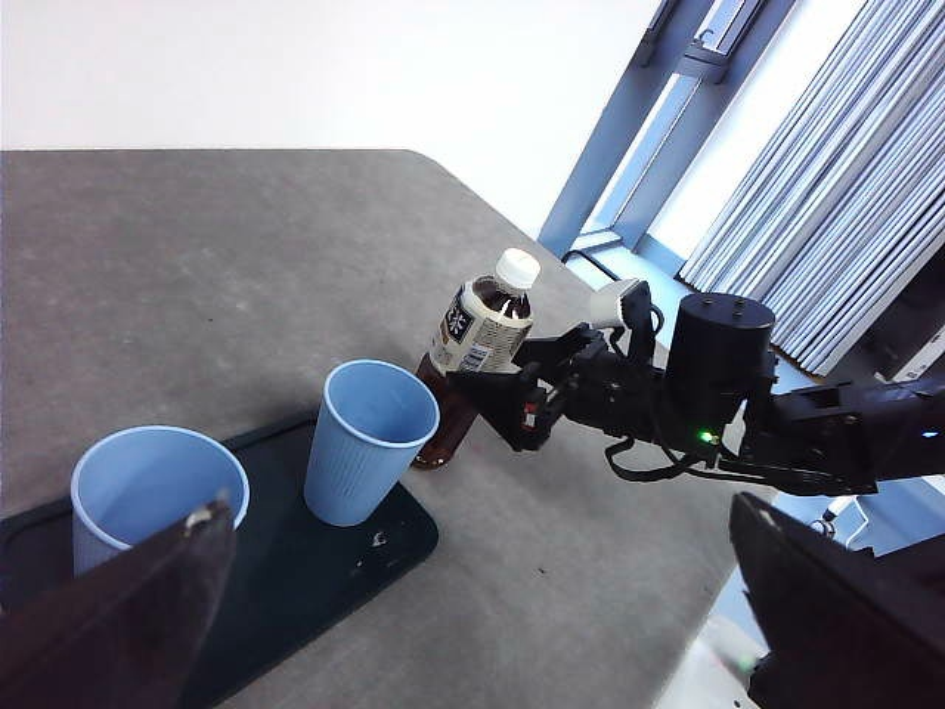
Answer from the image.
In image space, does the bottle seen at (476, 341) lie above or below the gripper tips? above
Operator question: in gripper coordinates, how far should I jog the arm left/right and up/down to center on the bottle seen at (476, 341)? left by 0.7cm, then down by 10.0cm
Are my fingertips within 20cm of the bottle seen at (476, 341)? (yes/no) no
